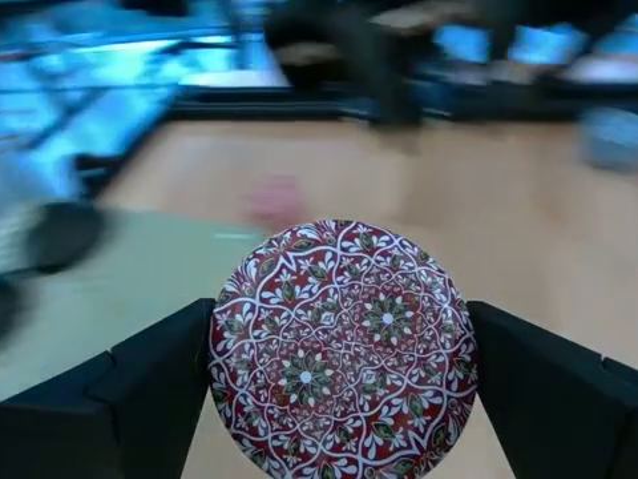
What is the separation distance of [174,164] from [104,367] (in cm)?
57.3

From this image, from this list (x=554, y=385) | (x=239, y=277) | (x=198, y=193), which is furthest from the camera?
(x=198, y=193)

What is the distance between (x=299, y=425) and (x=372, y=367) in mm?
19

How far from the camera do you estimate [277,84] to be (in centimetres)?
70.3

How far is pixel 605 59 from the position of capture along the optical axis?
0.63m

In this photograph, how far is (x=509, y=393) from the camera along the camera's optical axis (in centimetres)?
8.7

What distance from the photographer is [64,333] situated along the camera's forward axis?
23.2cm

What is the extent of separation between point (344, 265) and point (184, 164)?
0.55 m

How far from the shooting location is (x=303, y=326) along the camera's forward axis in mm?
93

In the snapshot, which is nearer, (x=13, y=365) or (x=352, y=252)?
(x=352, y=252)

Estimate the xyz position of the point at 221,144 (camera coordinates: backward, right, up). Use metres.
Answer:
(-0.622, -0.143, 0.138)

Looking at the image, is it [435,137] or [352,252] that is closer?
[352,252]

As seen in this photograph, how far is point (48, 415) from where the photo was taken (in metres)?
0.04

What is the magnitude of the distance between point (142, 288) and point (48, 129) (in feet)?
9.73

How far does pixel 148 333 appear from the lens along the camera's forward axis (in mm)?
81

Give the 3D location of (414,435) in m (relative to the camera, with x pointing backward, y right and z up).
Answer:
(-0.088, 0.019, -0.040)

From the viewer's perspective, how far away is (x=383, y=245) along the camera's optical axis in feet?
0.33

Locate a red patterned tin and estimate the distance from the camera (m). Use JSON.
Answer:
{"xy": [343, 349], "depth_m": 0.092}
